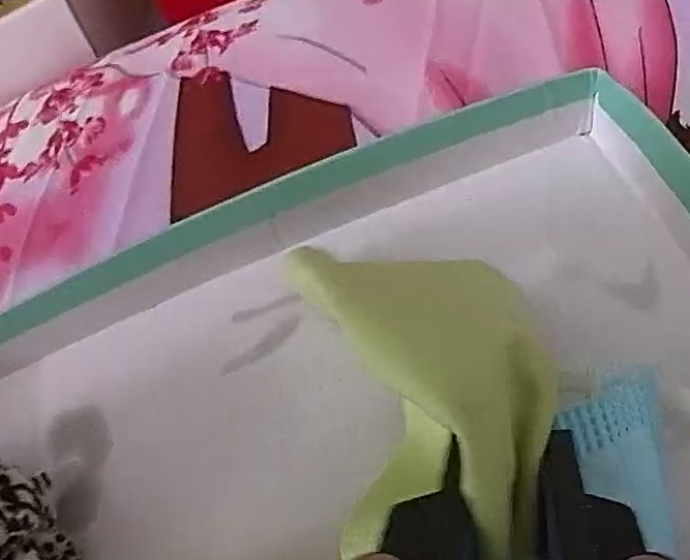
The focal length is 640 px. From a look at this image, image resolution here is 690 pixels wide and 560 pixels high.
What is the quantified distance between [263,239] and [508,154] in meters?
0.09

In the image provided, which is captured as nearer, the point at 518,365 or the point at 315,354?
the point at 518,365

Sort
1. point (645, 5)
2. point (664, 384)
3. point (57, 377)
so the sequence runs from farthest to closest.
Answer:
point (645, 5) → point (57, 377) → point (664, 384)

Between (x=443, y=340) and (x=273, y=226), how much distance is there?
11.4 cm

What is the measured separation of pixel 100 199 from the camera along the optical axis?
26.9 centimetres

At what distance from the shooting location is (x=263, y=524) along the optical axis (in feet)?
0.58

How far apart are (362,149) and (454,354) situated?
0.11 metres

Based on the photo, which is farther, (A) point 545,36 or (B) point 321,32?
(B) point 321,32

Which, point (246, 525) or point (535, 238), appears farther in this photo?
point (535, 238)

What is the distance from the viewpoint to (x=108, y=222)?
0.26m

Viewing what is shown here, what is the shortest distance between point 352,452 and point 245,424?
0.04 metres

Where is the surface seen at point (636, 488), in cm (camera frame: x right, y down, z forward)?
(6.1, 4.5, 12.0)

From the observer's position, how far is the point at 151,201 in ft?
0.85

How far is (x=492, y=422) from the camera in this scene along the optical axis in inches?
4.08

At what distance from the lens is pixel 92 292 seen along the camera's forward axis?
0.707ft

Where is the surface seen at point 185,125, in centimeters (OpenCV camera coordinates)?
(-7.4, -6.8, 27.7)

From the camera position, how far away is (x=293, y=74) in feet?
0.90

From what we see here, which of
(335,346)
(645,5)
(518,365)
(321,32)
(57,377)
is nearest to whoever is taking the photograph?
(518,365)

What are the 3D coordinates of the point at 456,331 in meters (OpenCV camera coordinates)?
(0.021, 0.010, 0.118)

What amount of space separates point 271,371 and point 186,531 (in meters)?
0.06

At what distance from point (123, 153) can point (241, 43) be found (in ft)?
0.26

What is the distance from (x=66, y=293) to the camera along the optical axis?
8.36 inches

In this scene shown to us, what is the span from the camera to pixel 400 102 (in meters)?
0.25
